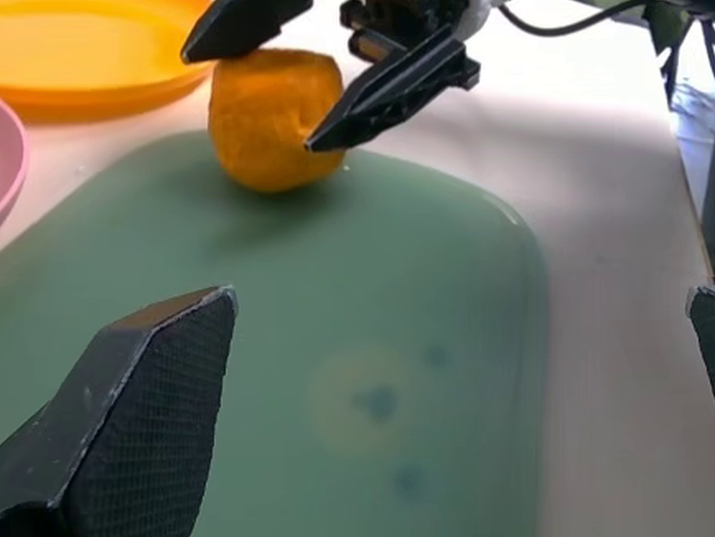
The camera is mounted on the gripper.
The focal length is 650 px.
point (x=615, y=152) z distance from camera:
40.4 cm
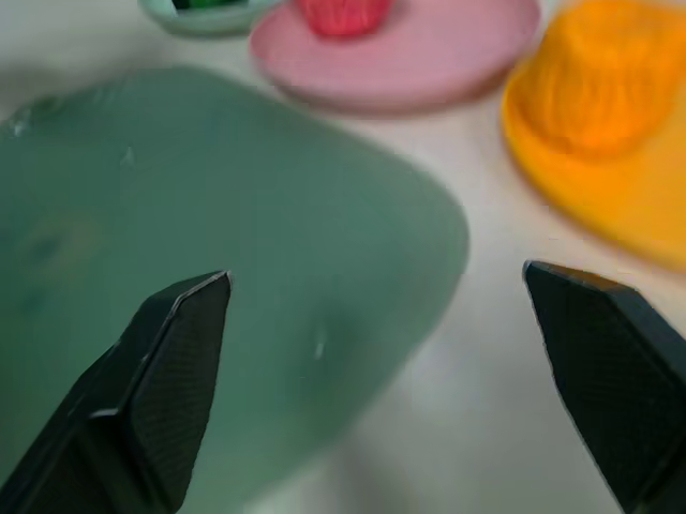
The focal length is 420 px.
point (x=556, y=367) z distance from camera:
8.7 cm
